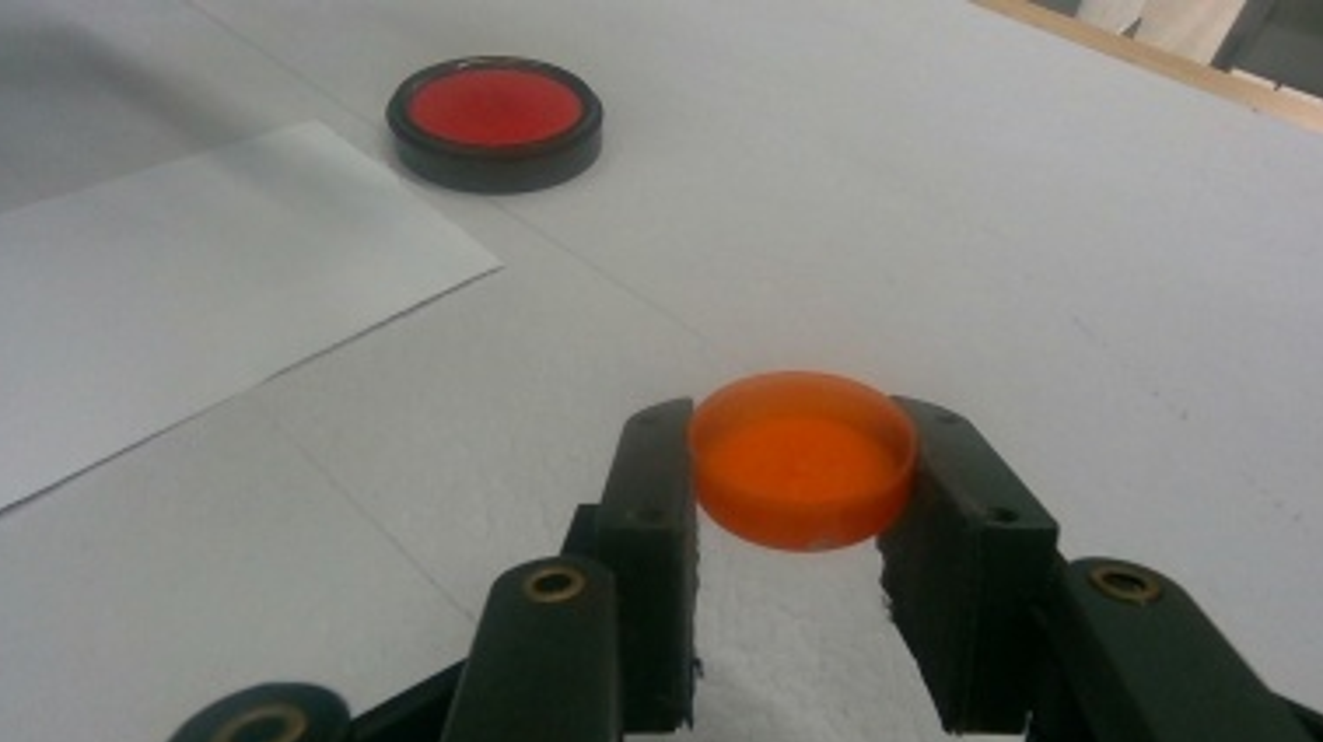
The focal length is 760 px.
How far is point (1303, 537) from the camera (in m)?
0.179
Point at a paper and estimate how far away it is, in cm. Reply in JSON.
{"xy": [180, 278], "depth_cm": 19.8}
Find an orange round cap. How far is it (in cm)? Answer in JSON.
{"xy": [803, 502], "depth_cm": 7.4}
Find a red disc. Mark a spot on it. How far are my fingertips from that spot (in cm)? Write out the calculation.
Where the fingertips would meet: pixel (783, 463), depth ≈ 11.2 cm
Red disc: pixel (484, 106), depth ≈ 24.9 cm
Ahead = object depth − fingertip depth = 24.9 − 11.2 = 13.7 cm
Right of the fingertips ≈ -8.7 cm
Down from the fingertips ≈ -10.9 cm
Distance = √(ahead² + right² + down²) = √(13.7² + (-8.7)² + (-10.9)²) = 19.5 cm
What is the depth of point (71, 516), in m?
0.150
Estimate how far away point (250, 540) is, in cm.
15.0
